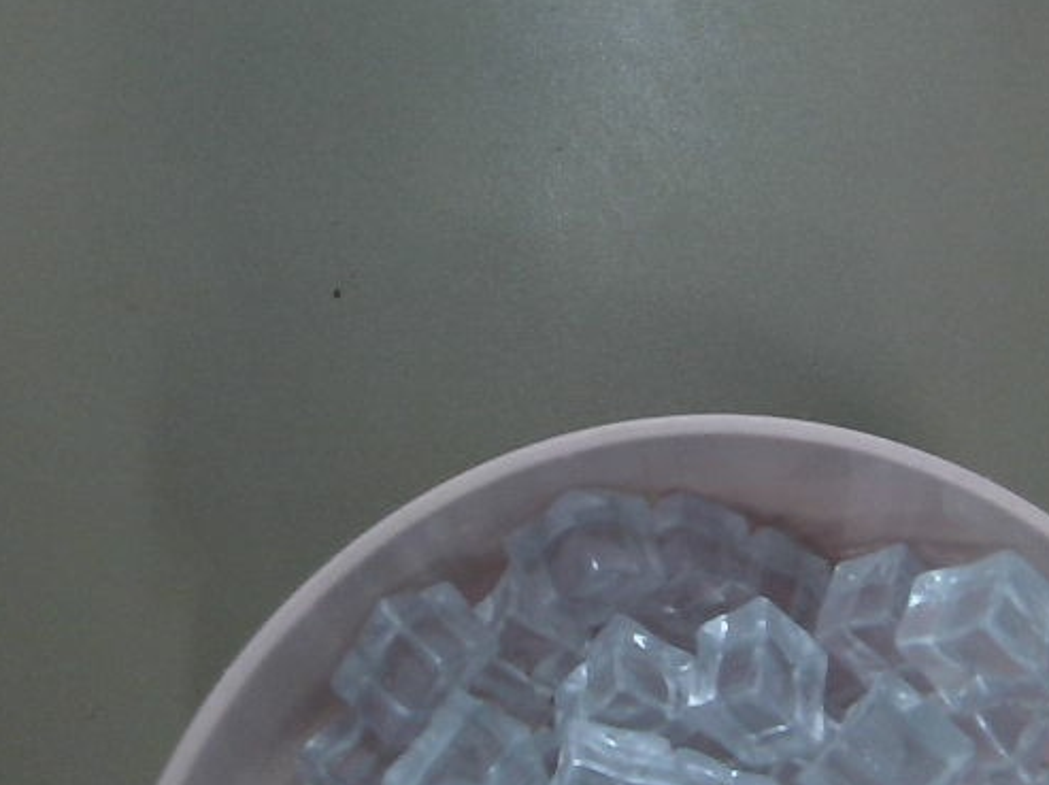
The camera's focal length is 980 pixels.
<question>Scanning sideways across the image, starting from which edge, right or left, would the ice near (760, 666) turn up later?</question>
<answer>left</answer>
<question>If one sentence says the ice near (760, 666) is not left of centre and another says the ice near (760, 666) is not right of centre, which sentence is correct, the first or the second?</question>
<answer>the first</answer>
